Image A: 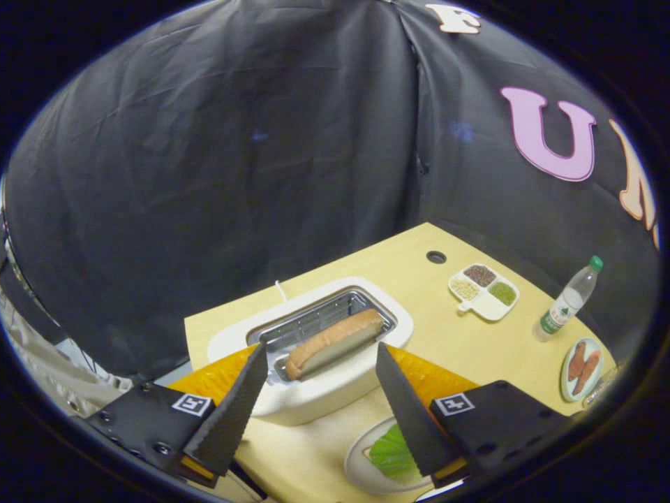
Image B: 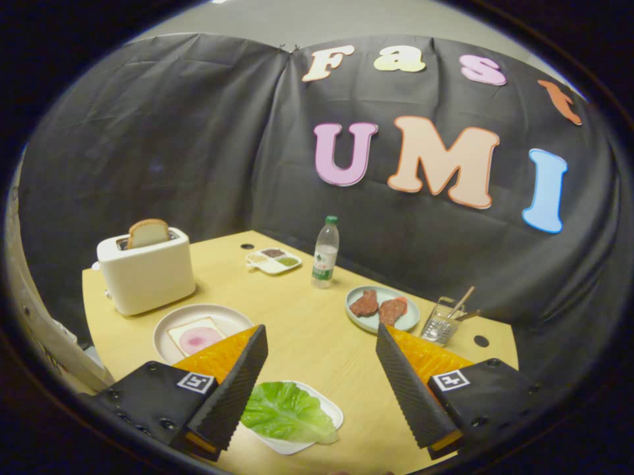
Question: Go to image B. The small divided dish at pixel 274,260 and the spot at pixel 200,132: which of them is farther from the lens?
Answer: The spot at pixel 200,132

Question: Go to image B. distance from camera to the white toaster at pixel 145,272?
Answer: 33.4 cm

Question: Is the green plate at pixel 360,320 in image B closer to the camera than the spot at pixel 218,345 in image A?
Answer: No

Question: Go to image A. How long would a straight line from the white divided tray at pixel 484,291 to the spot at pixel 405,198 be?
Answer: 56.2 cm

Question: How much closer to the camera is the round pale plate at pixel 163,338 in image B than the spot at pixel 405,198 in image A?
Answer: 57.5 cm

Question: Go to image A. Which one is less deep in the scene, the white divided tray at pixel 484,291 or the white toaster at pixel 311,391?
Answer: The white toaster

